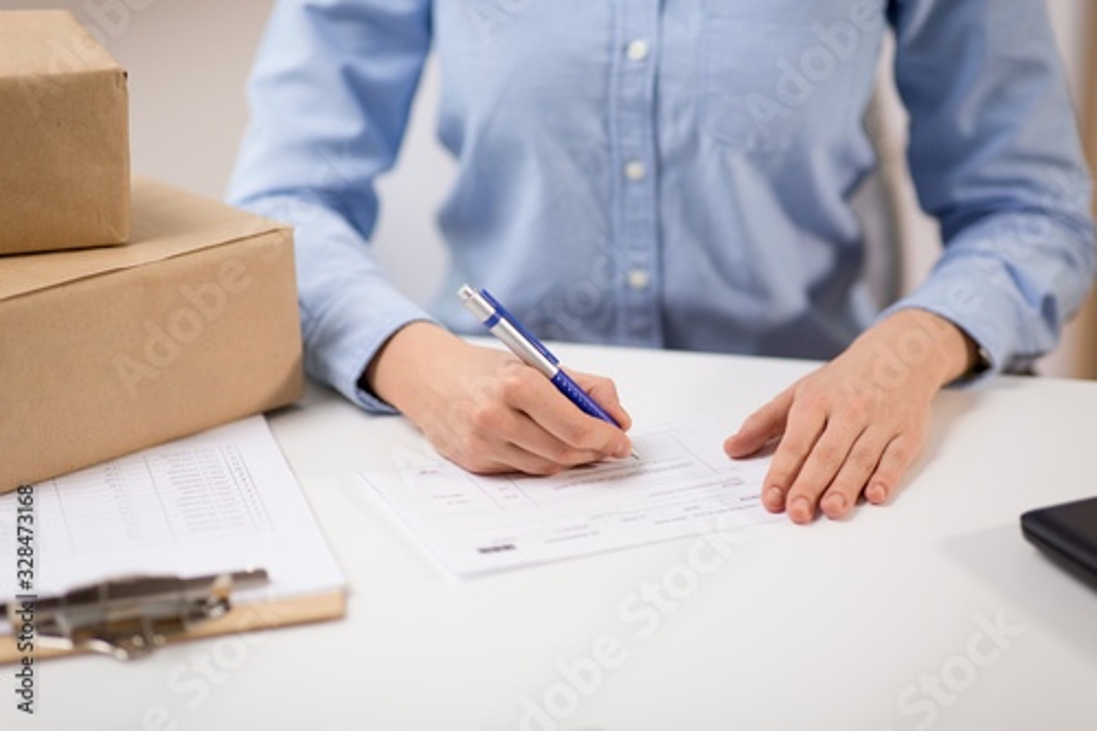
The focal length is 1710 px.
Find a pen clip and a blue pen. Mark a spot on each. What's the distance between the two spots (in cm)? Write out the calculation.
Pen clip: at (518, 328), depth ≈ 93.4 cm
Blue pen: at (529, 350), depth ≈ 93.6 cm
Offset in the image plane ≈ 1.3 cm
Depth offset = 93.6 - 93.4 = 0.2 cm
Distance = √(offset in the image plane² + depth offset²) = √(1.3² + 0.2²) = 1.3 cm
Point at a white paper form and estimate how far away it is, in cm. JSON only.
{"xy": [580, 501], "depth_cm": 90.9}
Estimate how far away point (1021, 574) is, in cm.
85.0
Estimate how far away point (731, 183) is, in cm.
123.3
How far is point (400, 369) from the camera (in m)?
1.010
